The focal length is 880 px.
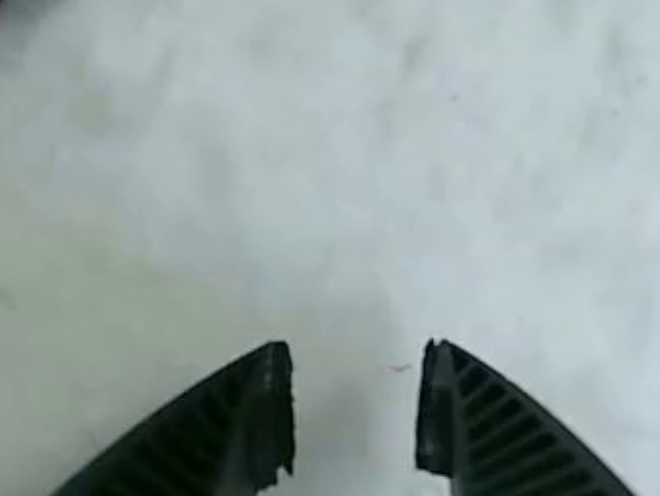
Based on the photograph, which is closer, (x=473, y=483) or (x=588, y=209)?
(x=473, y=483)

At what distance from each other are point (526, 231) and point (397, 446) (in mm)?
40

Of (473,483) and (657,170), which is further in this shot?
(657,170)

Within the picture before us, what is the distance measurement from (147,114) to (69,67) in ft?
0.047

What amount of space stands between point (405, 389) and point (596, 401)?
3.0 centimetres

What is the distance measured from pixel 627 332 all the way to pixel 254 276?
6.0 centimetres

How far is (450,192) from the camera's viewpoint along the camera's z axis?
14.1 centimetres

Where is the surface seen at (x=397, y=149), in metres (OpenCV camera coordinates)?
(0.011, -0.016, 0.142)

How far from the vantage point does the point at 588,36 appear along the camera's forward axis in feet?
0.475

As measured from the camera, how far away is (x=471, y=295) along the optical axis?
5.50 inches

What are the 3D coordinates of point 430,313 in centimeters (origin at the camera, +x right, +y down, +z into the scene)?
(1.6, 1.0, 13.9)

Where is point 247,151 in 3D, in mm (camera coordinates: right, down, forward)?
(-13, -15, 141)

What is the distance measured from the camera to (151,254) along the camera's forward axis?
0.139m

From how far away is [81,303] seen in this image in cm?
13.8

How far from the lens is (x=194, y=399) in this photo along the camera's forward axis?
0.114 metres

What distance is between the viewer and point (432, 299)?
0.140 m

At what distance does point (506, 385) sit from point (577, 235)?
36 mm

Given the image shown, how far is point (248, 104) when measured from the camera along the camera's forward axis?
0.467 ft

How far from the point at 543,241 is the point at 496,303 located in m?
0.013

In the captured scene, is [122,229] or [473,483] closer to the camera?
[473,483]

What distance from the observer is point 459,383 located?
117 mm
